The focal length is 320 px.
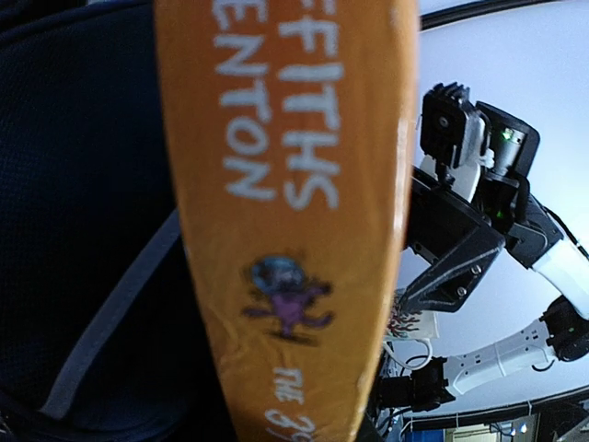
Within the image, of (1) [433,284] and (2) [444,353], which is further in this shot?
(2) [444,353]

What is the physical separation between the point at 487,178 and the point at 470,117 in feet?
0.34

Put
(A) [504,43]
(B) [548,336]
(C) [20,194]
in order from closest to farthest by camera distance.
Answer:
(C) [20,194] → (B) [548,336] → (A) [504,43]

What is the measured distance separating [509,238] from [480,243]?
0.417 ft

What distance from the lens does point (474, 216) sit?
193 mm

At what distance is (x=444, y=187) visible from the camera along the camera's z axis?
230 mm

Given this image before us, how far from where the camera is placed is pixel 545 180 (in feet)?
1.79

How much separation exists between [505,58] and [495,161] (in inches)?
22.82

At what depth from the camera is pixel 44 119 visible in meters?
0.08

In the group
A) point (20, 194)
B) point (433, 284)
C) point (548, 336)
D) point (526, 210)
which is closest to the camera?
point (20, 194)

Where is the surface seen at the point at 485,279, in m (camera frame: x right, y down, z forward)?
(0.462, 0.132, 0.625)

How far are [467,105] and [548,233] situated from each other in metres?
0.20

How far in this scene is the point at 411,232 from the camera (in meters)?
0.24

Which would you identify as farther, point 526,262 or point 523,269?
point 523,269

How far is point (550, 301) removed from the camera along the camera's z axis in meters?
0.55

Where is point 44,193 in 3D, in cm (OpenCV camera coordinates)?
(-7.8, -0.9, 8.1)

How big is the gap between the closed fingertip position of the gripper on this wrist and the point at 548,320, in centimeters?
50.3

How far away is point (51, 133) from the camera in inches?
3.32

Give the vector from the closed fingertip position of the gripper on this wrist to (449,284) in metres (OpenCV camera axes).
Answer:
(0.110, -0.011, 0.103)

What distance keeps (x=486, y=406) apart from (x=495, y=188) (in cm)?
70.2

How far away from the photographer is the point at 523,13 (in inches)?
20.25

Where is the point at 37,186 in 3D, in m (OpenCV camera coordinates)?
(-0.080, -0.011, 0.079)

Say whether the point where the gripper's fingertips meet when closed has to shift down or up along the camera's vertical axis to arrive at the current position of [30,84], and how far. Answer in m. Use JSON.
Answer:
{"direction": "up", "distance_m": 0.101}

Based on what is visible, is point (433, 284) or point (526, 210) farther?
point (526, 210)

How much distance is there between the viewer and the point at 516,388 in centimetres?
57.9

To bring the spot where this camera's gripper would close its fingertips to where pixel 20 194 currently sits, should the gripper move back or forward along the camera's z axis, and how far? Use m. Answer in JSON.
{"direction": "back", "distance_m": 0.019}

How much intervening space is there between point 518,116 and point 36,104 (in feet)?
2.67
